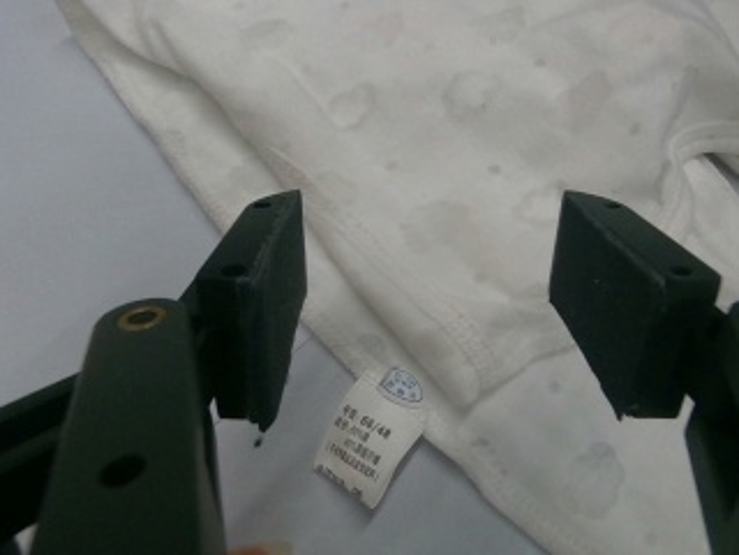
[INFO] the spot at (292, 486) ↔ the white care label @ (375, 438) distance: 23 mm
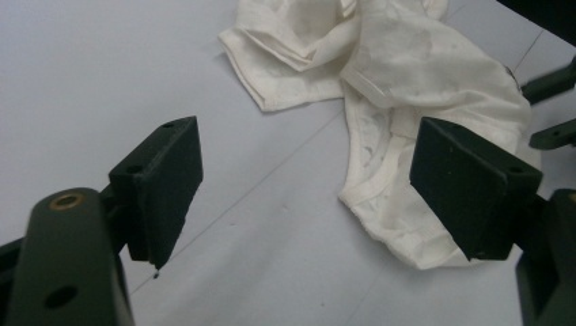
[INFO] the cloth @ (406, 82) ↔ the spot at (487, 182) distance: 150 mm
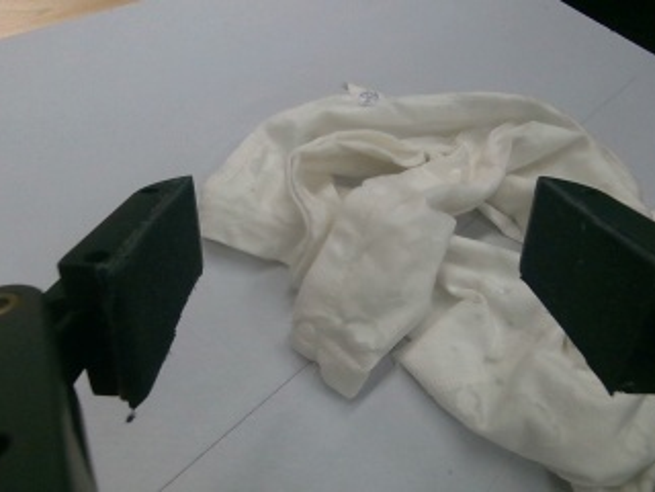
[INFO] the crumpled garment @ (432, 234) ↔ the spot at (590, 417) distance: 105 mm
